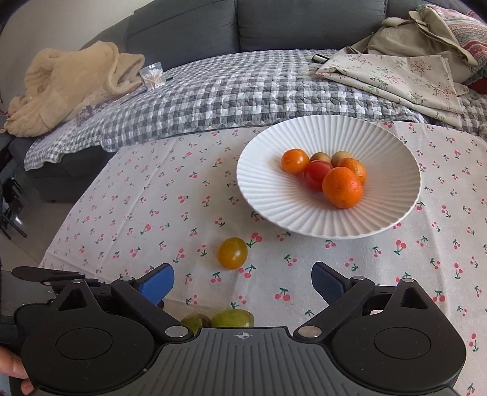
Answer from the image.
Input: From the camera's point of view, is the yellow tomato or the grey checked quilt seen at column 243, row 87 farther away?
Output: grey checked quilt
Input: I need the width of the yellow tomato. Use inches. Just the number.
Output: 1.2
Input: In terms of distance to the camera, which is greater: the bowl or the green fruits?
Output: bowl
